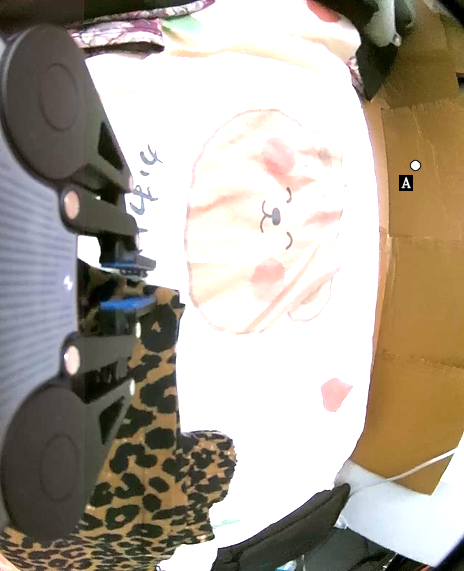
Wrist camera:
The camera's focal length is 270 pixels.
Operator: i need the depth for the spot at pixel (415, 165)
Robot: Approx. 326 mm
